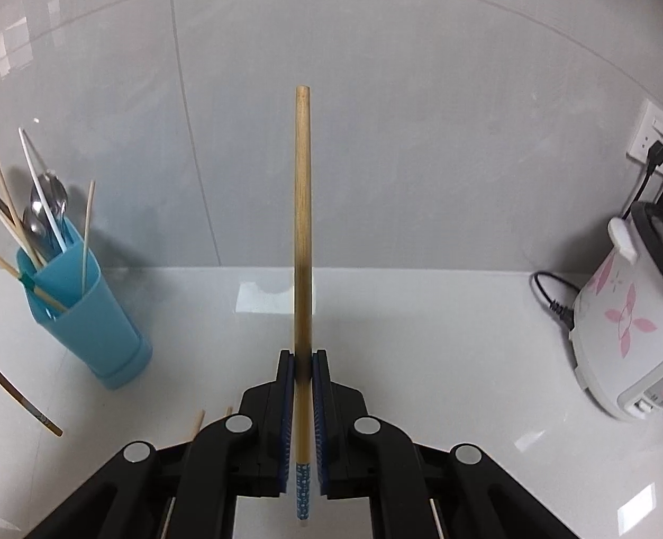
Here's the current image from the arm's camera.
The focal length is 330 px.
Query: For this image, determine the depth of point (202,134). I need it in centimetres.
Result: About 27.5 cm
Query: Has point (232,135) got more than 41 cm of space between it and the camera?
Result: No
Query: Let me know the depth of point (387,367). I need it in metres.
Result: About 0.339 m
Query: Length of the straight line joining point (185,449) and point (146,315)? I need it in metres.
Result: About 0.349 m
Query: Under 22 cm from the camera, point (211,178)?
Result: No
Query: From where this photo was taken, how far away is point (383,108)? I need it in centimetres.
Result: About 26.8 cm
